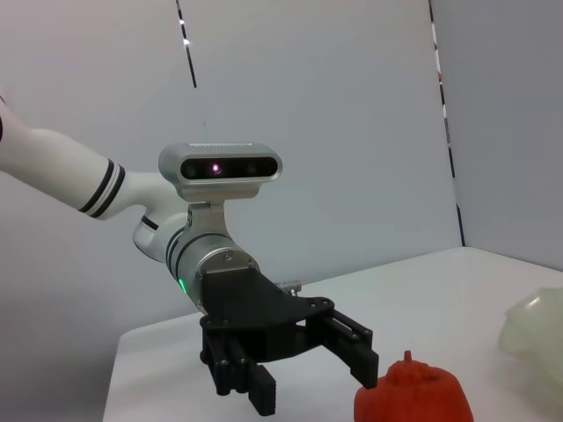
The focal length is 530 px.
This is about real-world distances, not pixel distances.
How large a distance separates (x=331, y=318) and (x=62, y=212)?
584 millimetres

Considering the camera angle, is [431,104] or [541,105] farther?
[431,104]

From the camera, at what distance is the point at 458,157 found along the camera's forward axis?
89.1 cm

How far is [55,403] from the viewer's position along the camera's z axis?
0.845 meters

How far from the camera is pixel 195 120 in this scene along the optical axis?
0.823 m

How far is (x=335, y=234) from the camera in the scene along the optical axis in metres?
0.894

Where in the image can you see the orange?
(413, 396)

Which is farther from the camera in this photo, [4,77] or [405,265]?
[405,265]

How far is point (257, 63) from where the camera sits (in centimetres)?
82.8

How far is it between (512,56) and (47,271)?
730mm

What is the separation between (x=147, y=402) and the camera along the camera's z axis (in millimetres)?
557

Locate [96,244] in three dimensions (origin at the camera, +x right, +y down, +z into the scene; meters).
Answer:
(-0.292, 0.050, 0.820)

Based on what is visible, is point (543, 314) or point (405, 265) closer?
point (543, 314)

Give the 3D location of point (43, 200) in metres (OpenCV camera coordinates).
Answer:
(-0.361, -0.017, 0.796)

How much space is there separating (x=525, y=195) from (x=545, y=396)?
0.386 meters

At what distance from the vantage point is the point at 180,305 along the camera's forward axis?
85.3cm

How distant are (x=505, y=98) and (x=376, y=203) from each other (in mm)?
258

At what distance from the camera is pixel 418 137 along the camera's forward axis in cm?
89.5
